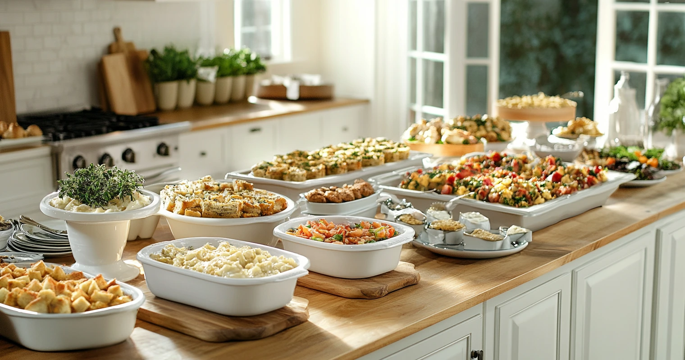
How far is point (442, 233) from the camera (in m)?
2.072
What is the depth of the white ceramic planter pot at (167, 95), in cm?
500.8
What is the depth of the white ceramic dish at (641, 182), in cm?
289.5
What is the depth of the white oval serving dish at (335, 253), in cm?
179.5
